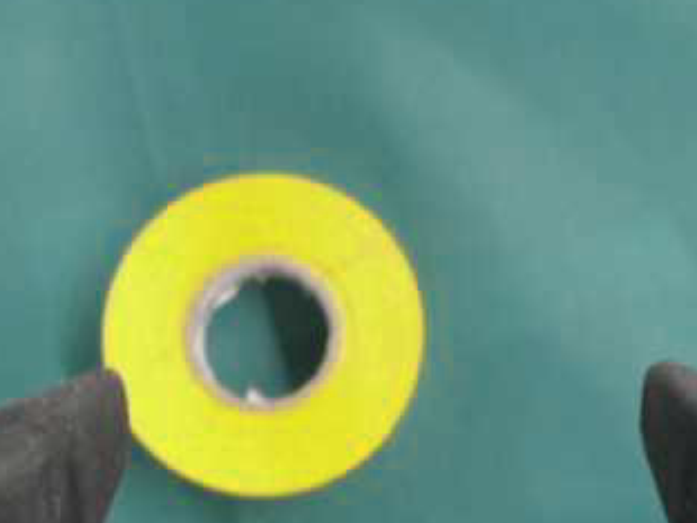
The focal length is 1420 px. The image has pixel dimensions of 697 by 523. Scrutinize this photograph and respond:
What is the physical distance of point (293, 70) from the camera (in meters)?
0.357

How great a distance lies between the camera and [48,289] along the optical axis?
351mm

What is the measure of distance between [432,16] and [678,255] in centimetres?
8.5

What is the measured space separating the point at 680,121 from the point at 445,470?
0.338 feet

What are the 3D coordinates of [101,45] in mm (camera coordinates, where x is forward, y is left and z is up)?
(360, 62, 54)

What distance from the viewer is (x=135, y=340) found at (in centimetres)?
33.0

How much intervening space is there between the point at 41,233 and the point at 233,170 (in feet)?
0.164

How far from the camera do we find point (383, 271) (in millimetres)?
330

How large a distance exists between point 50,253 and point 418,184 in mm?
93

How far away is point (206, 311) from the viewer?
33.2 cm

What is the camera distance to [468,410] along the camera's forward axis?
1.125 ft

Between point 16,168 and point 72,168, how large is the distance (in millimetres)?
14

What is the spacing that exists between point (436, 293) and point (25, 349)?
10.2 cm

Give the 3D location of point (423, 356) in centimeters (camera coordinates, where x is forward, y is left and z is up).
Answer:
(34.5, -1.8, -2.3)

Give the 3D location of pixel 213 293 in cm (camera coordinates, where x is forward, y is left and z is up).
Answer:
(33.2, 3.1, -0.8)

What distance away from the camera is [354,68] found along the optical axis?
0.356m

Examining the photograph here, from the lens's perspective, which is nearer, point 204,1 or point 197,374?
point 197,374

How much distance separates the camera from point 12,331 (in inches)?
13.78

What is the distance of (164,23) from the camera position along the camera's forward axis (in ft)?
1.181
